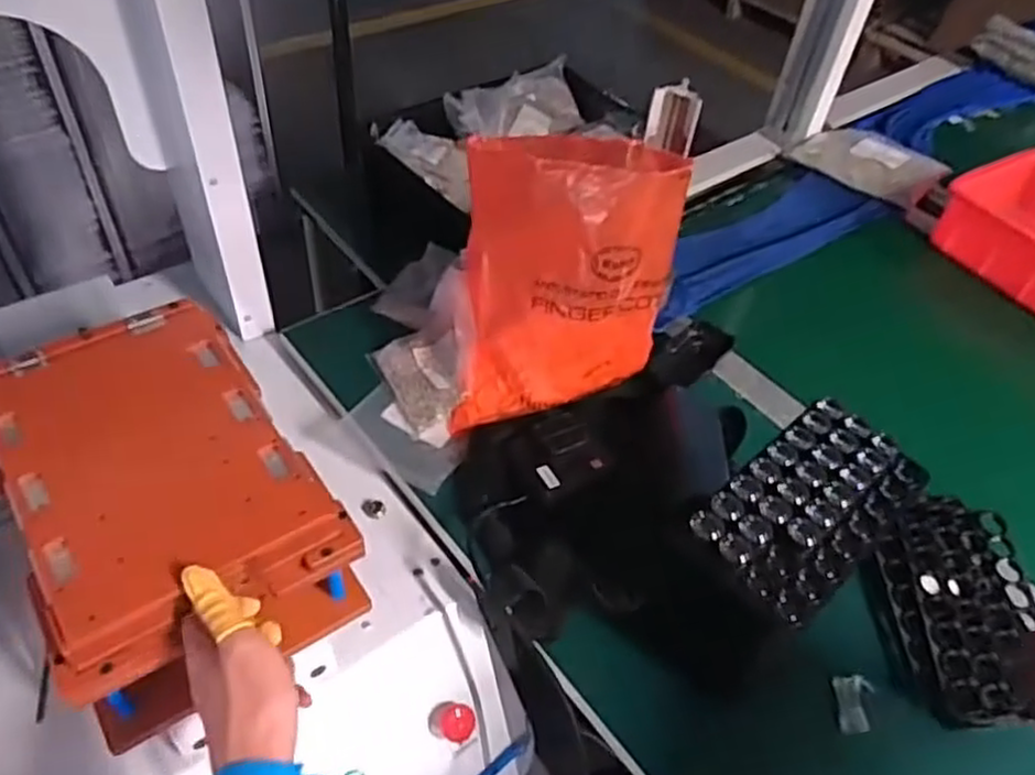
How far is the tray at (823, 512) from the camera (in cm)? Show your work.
Opposite edges: (872, 428), (734, 580)
Real size ≈ 15.0 cm
Size in the image = √((872 - 734)² + (580 - 428)²) = 205 px
Focal length ≈ 790 px
Depth = focal length × real size / size in the image = 790 × 15.0 / 205 = 57.8 cm
